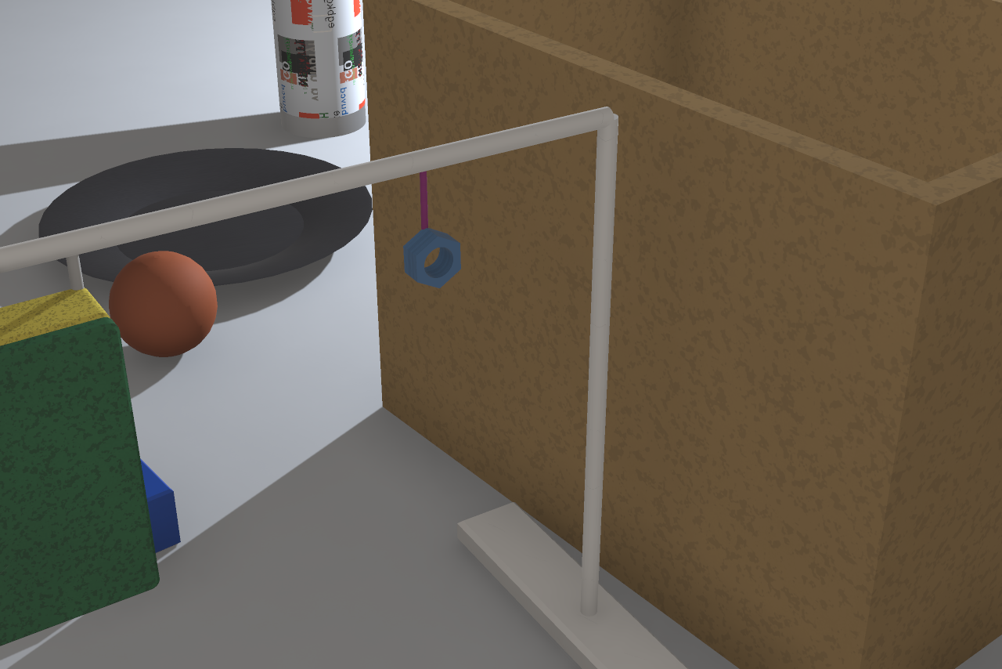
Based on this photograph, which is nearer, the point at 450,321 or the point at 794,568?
the point at 794,568

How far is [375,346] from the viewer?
78.5cm

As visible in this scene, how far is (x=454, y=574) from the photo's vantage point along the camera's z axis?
61.7cm

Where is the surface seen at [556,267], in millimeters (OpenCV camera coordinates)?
(23, -27, 578)

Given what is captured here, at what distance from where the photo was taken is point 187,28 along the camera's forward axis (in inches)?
49.96

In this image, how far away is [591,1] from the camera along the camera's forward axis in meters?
0.698

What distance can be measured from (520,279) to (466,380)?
78mm

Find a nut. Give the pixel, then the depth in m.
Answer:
[441,265], 0.458 m

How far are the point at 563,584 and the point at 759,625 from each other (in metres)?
0.086

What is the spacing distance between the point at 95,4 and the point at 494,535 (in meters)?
0.895

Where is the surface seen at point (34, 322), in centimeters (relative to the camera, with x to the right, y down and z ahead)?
(-12.4, -0.3, 38.1)

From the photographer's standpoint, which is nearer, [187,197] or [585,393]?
[585,393]

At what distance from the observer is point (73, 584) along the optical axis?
0.408m

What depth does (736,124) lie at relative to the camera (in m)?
0.476

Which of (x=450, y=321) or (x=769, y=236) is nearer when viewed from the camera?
(x=769, y=236)

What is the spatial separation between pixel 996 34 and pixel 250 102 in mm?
651

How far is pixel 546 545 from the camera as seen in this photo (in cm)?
61.5

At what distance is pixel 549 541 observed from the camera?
617 mm
